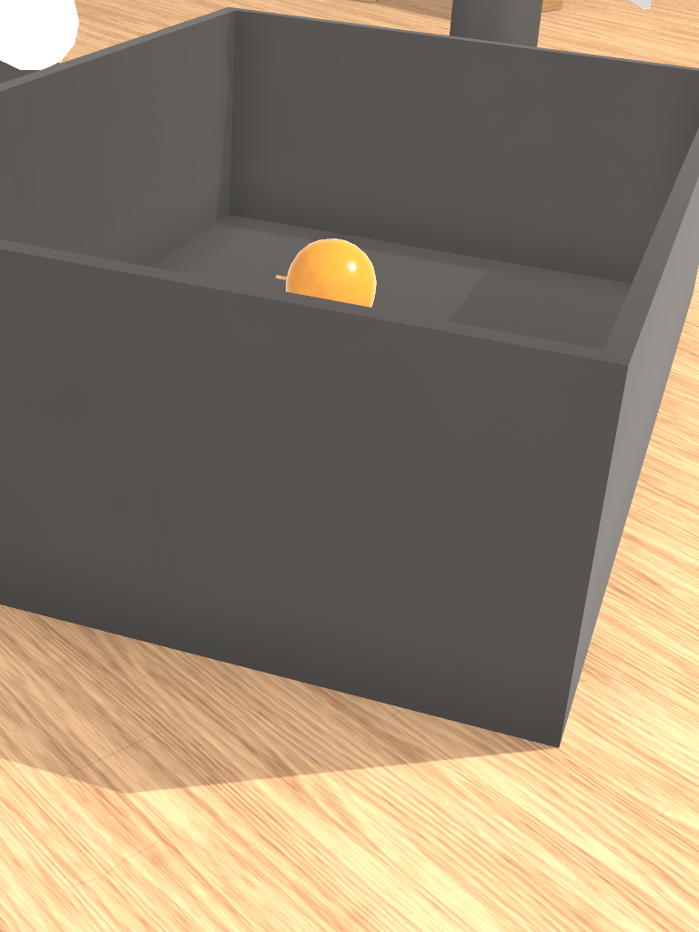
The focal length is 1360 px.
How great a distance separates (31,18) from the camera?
1.023m

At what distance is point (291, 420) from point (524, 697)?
0.481 ft

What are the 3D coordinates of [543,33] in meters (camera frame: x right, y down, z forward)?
(0.301, -0.672, 2.104)

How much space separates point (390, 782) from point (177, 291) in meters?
0.207

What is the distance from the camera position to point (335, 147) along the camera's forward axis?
1096 mm

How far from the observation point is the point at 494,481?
20.14 inches

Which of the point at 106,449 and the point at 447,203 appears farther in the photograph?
the point at 447,203

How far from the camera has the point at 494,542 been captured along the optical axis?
1.715 ft

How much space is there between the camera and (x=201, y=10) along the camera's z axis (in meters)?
2.063

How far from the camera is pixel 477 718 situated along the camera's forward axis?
0.560 m

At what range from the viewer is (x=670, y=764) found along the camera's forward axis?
55.0cm

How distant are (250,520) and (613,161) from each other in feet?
1.946

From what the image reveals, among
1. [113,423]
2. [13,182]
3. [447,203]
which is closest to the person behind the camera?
[113,423]

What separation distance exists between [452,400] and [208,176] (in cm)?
64.3

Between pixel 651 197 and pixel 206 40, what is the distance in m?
0.359

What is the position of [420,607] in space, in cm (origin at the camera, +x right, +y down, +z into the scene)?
(2.8, 5.7, 54.6)

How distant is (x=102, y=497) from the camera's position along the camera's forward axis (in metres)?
0.572

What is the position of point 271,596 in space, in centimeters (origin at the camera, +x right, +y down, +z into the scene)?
(-3.3, 5.5, 56.7)

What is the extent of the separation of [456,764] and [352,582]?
83 mm

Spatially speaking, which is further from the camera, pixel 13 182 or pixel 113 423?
pixel 13 182

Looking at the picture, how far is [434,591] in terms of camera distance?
0.540 meters

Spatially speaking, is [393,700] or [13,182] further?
[13,182]

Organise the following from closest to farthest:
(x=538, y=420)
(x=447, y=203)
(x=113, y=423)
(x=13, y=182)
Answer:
(x=538, y=420)
(x=113, y=423)
(x=13, y=182)
(x=447, y=203)
